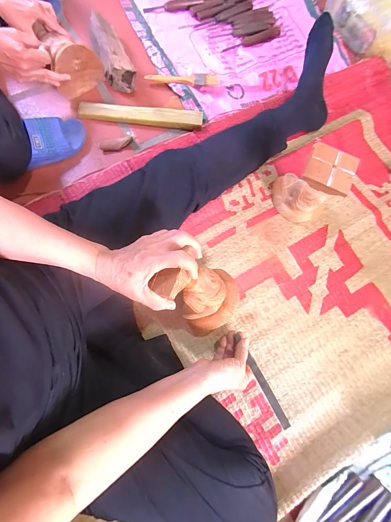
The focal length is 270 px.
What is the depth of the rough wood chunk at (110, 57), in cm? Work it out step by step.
Edge pixels: (96, 12), (127, 93)
True span across the line of sight: about 20.5 cm
Apparent span = sqrt((127 - 96)^2 + (93 - 12)^2) = 87 px
Distance from the camera = focal length * true span / apparent span = 270 * 20.5 / 87 = 63.6 cm
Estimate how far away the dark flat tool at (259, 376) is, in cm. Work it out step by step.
Edge pixels: (236, 334), (287, 428)
True span across the line of sight: about 17.9 cm
Apparent span = sqrt((287 - 236)^2 + (428 - 334)^2) = 107 px
Distance from the camera = focal length * true span / apparent span = 270 * 17.9 / 107 = 45.2 cm
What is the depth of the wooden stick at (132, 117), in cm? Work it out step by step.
Edge pixels: (77, 110), (202, 121)
True span across the line of sight: about 29.5 cm
Apparent span = sqrt((202 - 77)^2 + (121 - 110)^2) = 125 px
Distance from the camera = focal length * true span / apparent span = 270 * 29.5 / 125 = 63.7 cm
